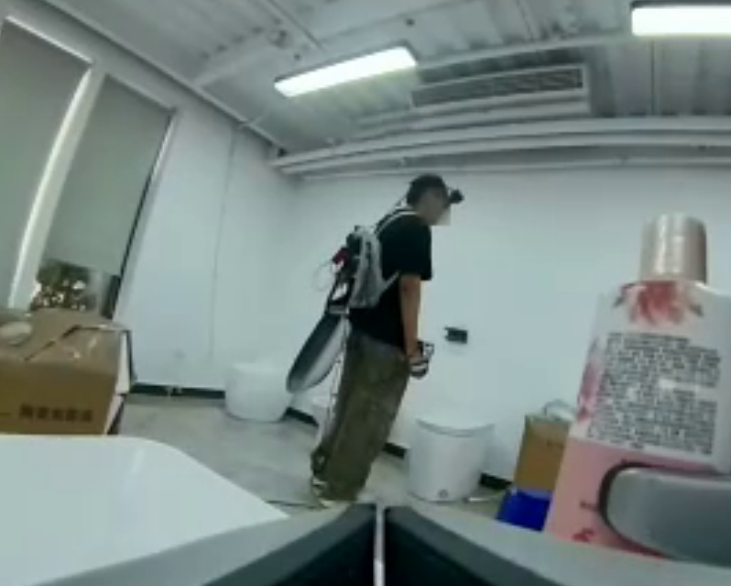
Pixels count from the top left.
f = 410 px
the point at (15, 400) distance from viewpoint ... 1.55 metres.
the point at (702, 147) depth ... 2.33 metres.
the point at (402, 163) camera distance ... 3.82 metres.
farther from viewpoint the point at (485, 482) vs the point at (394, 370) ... The point at (485, 482).
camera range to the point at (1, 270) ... 2.64 metres.
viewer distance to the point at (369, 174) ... 4.11 metres.
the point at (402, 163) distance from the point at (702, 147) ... 2.49 metres.
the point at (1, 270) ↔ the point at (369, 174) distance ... 3.37 metres.
